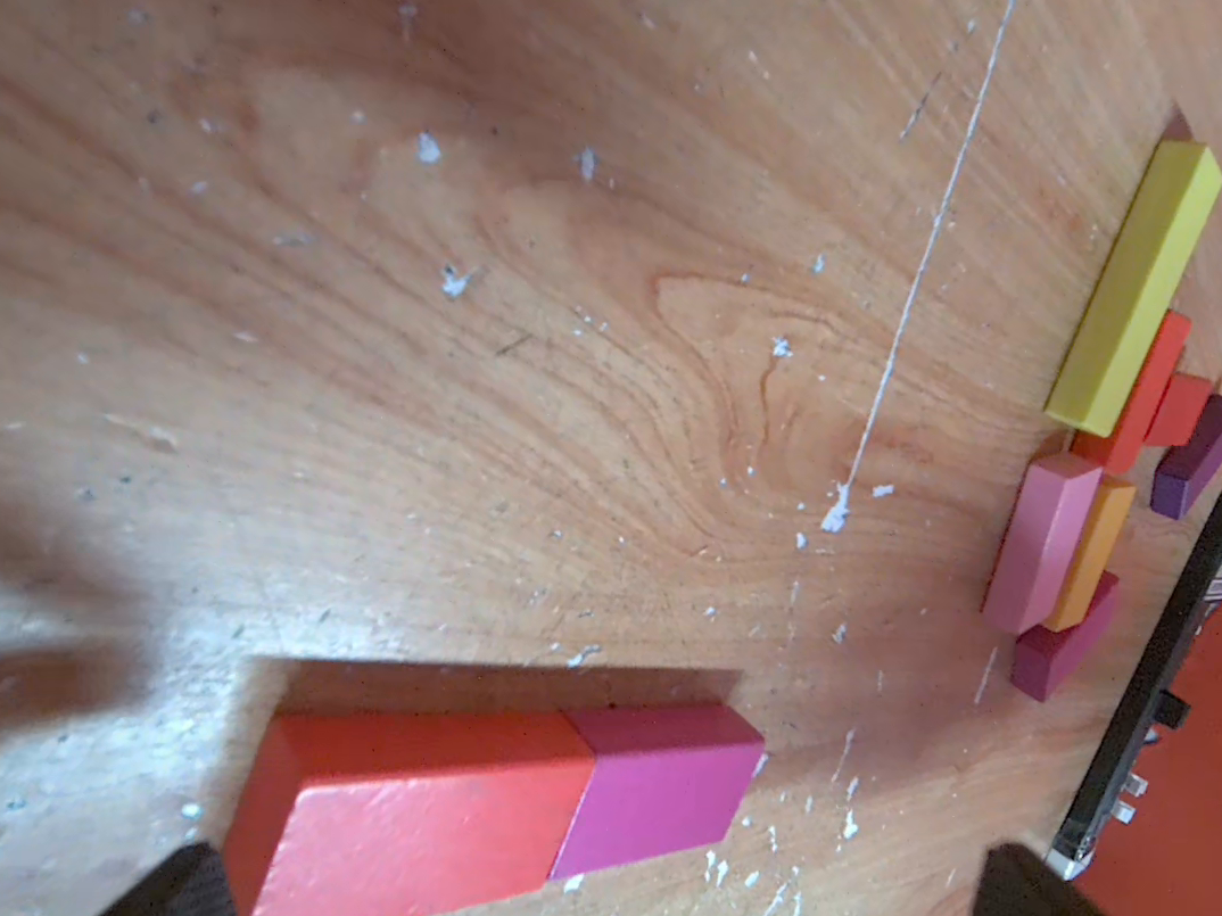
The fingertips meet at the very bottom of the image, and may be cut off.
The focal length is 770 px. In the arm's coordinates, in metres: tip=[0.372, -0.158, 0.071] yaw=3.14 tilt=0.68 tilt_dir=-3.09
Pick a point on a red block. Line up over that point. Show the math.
Red block: at (399, 815)
Spot straight below the gripper: (410, 659)
Error right in the picture: about -0.010 m
Error up in the picture: about -0.015 m
Picture right, in the arm's axes = (cos(yaw), sin(yaw)) = (cos(3.14), sin(3.14)) = (-1.000, 0.002)
Picture up, in the arm's axes = (-sin(yaw), cos(yaw)) = (-0.002, -1.000)
Move = error right * picture right + error up * picture up = -0.010 * (-1.000, 0.002) + (-0.015) * (-0.002, -1.000) = (0.010, 0.015) m
Goal = tip + move = (0.372, -0.158) + (0.010, 0.015) = (0.382, -0.143) m
Distance to move = sqrt(0.010^2 + 0.015^2) = 0.018 m
Lined up to begin with (within 0.02 m)? 0.018 < 0.02, so yes
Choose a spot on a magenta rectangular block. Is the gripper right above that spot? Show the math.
Magenta rectangular block: at (673, 758)
Spot straight below the gripper: (410, 659)
Error right in the picture: about 0.049 m
Error up in the picture: about -0.041 m
Picture right, in the arm's axes = (cos(yaw), sin(yaw)) = (cos(3.14), sin(3.14)) = (-1.000, 0.002)
Picture up, in the arm's axes = (-sin(yaw), cos(yaw)) = (-0.002, -1.000)
Move = error right * picture right + error up * picture up = 0.049 * (-1.000, 0.002) + (-0.041) * (-0.002, -1.000) = (-0.049, 0.041) m
Goal = tip + move = (0.372, -0.158) + (-0.049, 0.041) = (0.323, -0.117) m
Distance to move = sqrt((-0.049)^2 + 0.041^2) = 0.064 m
Lined up (within 0.02 m)? 0.064 >= 0.02, so no
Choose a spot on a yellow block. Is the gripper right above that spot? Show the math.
Yellow block: at (1181, 183)
Spot straight below the gripper: (410, 659)
Error right in the picture: about 0.263 m
Error up in the picture: about 0.053 m
Picture right, in the arm's axes = (cos(yaw), sin(yaw)) = (cos(3.14), sin(3.14)) = (-1.000, 0.002)
Picture up, in the arm's axes = (-sin(yaw), cos(yaw)) = (-0.002, -1.000)
Move = error right * picture right + error up * picture up = 0.263 * (-1.000, 0.002) + 0.053 * (-0.002, -1.000) = (-0.263, -0.052) m
Goal = tip + move = (0.372, -0.158) + (-0.263, -0.052) = (0.109, -0.210) m
Distance to move = sqrt((-0.263)^2 + (-0.052)^2) = 0.268 m
Lined up (within 0.02 m)? 0.268 >= 0.02, so no
